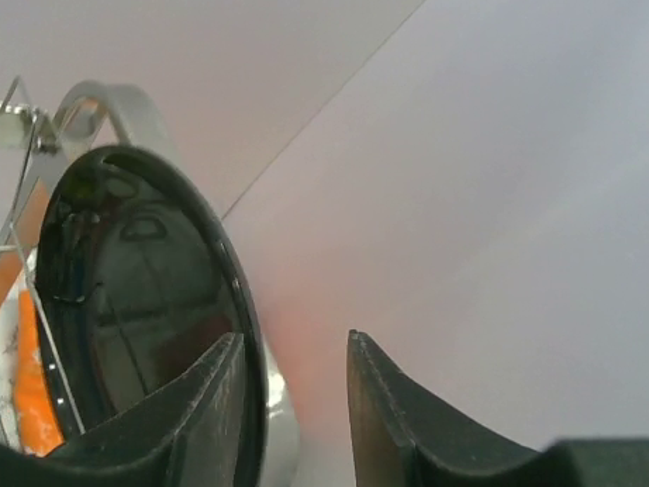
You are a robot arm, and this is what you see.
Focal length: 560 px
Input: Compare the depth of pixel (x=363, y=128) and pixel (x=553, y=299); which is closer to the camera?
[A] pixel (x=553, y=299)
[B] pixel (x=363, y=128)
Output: A
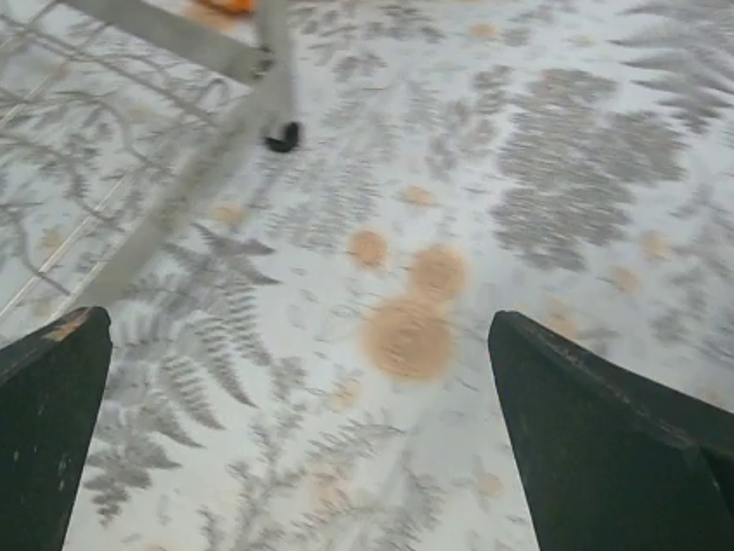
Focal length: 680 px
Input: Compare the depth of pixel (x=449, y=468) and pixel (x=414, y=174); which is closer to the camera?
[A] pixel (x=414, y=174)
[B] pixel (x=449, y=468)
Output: B
